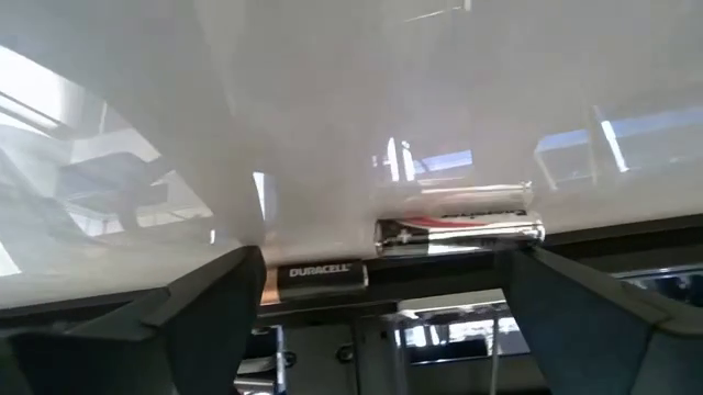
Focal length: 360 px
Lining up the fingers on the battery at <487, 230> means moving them 2.6 centimeters right and 1.5 centimeters up.
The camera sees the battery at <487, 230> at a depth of 9.3 centimeters.
